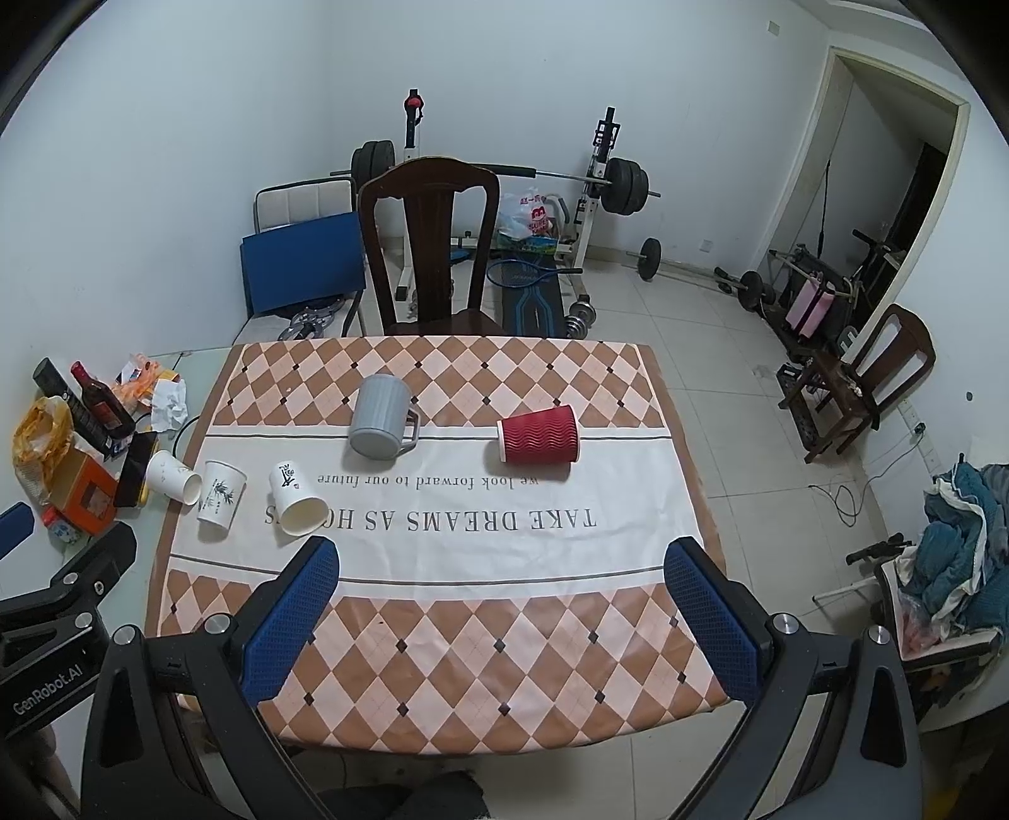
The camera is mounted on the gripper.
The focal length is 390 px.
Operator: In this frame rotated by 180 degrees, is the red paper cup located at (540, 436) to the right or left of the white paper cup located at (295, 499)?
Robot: Left.
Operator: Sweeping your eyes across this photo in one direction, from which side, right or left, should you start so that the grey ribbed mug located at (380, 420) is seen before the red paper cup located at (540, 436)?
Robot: Left.
